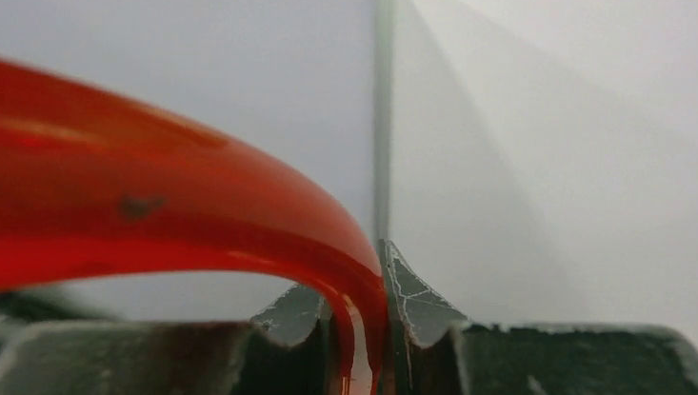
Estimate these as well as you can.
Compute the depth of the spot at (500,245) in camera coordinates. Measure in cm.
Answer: 75.3
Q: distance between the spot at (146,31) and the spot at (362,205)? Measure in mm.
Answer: 549
